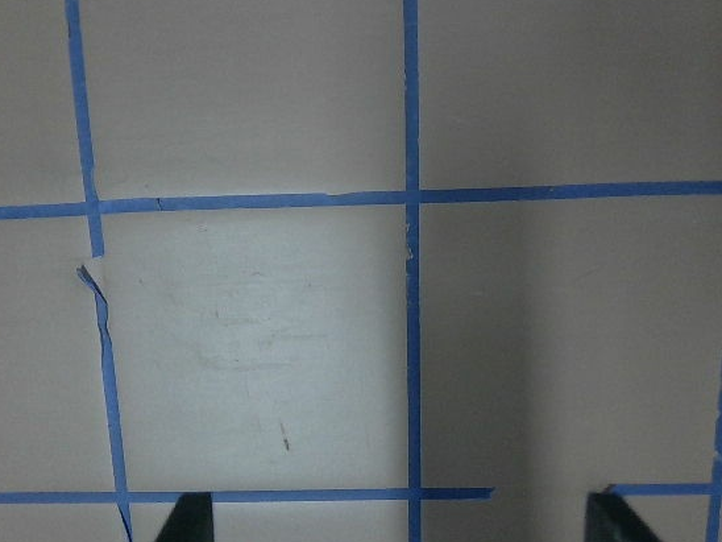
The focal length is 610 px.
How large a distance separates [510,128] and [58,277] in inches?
14.17

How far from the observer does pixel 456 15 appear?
433 millimetres

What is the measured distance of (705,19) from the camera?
43.3cm

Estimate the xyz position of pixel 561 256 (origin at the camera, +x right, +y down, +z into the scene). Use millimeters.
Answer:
(151, -11, 461)

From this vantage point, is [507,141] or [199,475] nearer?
[507,141]

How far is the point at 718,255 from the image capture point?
460 millimetres

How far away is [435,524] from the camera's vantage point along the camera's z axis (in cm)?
49.9

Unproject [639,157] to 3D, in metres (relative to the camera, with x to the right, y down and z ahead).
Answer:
(0.203, -0.082, 0.449)

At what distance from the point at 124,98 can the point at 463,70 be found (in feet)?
0.808

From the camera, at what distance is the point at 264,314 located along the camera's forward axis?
47.1 centimetres

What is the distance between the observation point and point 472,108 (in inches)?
17.47

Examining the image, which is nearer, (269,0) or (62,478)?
(269,0)

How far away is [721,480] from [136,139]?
1.737 feet

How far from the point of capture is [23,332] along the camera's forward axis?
1.560ft

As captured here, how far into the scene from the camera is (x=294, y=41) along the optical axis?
1.431ft

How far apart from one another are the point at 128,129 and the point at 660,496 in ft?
1.659

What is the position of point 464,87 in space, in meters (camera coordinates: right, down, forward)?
(0.074, -0.131, 0.441)

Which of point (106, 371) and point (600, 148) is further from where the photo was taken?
point (106, 371)

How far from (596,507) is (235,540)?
43.3 centimetres

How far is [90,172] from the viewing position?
1.491 ft

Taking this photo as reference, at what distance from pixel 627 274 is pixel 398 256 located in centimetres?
17.3
